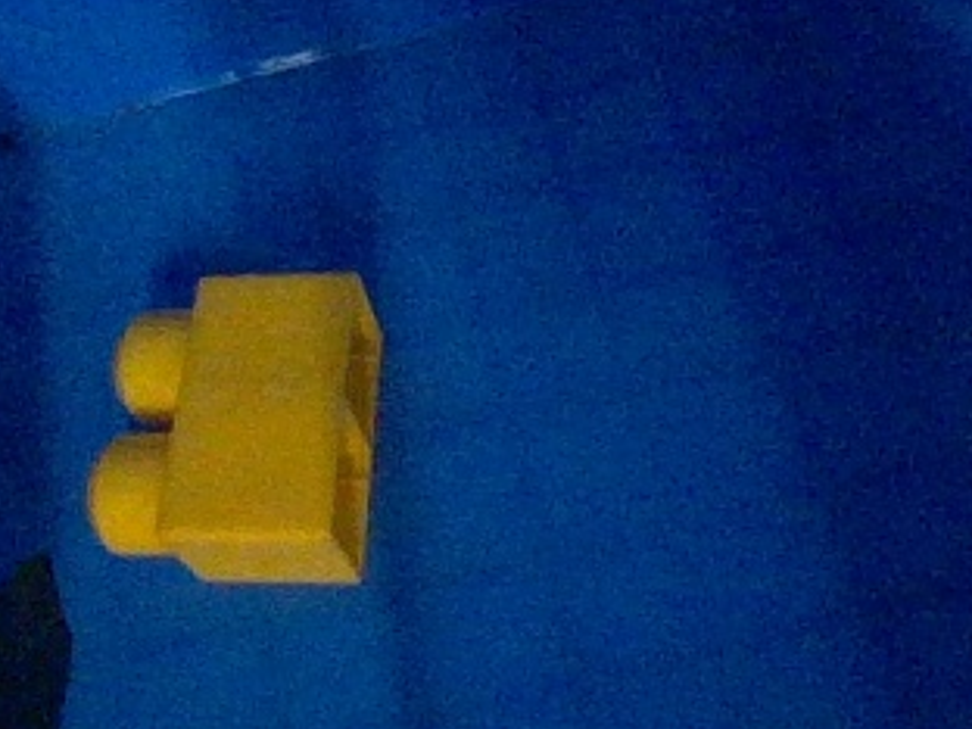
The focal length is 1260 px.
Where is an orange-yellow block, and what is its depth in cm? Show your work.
Position in the image: (263, 378)
Edge pixels: (223, 582), (247, 277)
Span in pixels = sqrt((247 - 223)**2 + (582 - 277)**2) = 306 px
Actual span ~ 6.8 cm
Depth = focal length * actual span / span in pixels = 1260 * 6.8 / 306 = 28.0 cm
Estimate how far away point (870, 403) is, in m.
0.29
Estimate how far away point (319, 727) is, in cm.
26.7
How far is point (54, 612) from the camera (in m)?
0.10
